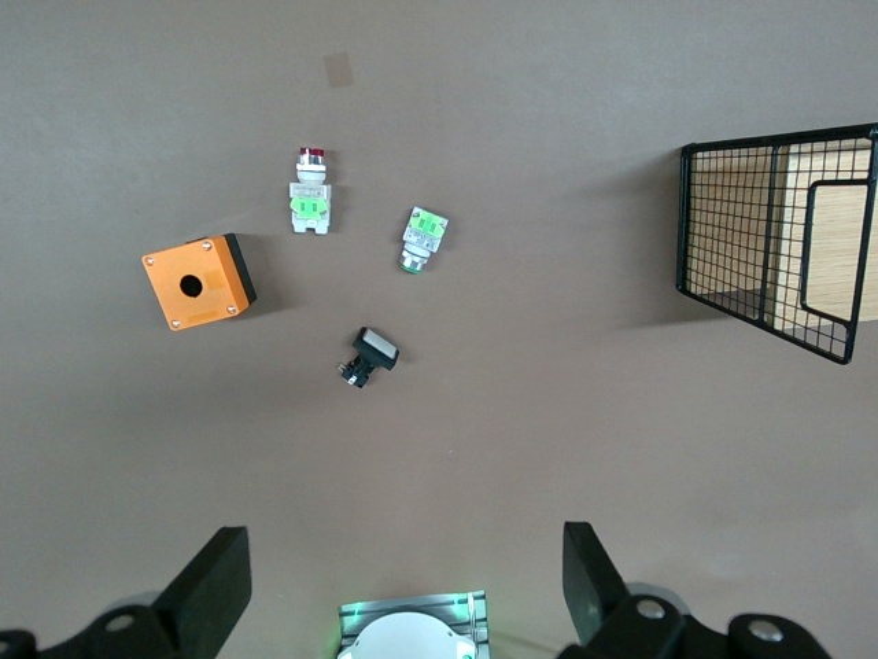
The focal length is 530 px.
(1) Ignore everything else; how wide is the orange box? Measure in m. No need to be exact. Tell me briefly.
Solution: Probably around 0.09m.
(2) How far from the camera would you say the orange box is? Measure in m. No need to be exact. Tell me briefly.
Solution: Around 0.51m.
